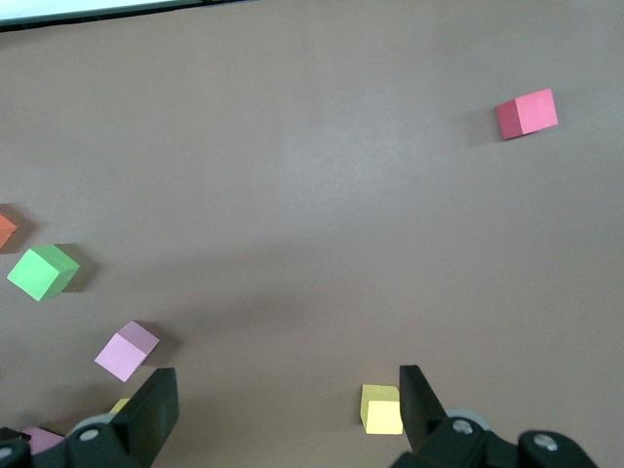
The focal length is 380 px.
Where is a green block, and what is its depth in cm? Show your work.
Pixel: (42, 271)
Edges: (27, 294), (61, 248)
Size in the image = sqrt((61 - 27)^2 + (294 - 248)^2) = 57 px
Actual size: about 8.6 cm
Depth = focal length * actual size / size in the image = 380 * 8.6 / 57 = 57.3 cm
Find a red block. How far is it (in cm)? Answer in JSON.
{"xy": [526, 113], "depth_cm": 60.1}
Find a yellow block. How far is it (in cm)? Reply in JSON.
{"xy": [380, 409], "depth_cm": 63.3}
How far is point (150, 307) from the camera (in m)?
0.66
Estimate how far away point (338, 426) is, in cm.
69.3
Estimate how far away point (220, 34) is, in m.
0.62
